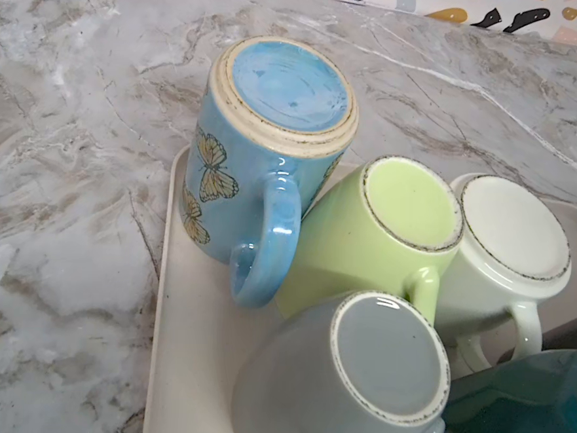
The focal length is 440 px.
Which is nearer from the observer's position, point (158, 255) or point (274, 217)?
point (274, 217)

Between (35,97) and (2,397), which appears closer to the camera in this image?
(2,397)

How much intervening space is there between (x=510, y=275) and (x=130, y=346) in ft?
0.711

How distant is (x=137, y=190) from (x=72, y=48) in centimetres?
14.7

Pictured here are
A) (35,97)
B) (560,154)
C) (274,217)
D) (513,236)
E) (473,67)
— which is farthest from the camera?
(473,67)

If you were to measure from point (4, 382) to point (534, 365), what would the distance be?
10.21 inches

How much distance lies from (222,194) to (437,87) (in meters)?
0.335

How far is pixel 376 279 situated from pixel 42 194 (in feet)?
0.708

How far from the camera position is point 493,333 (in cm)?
30.0

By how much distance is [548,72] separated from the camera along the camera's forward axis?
588 mm

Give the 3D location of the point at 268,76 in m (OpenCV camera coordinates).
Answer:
(-0.012, -0.067, 0.228)

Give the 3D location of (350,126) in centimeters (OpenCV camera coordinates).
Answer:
(3.0, -4.3, 23.5)

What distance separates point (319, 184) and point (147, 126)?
0.531 feet

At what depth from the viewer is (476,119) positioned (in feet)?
1.593

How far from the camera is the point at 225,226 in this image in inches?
10.28

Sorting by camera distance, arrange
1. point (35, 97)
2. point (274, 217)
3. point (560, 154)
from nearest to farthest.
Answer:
point (274, 217)
point (35, 97)
point (560, 154)

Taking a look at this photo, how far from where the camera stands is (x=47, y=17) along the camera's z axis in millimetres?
359

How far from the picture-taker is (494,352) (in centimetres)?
30.0

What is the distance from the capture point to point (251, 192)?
23.3 centimetres

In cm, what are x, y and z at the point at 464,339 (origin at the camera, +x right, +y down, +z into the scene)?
(10.9, 7.4, 30.5)

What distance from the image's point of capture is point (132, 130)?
1.072 ft

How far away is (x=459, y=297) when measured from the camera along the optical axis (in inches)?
11.25

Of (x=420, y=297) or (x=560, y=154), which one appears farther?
(x=560, y=154)
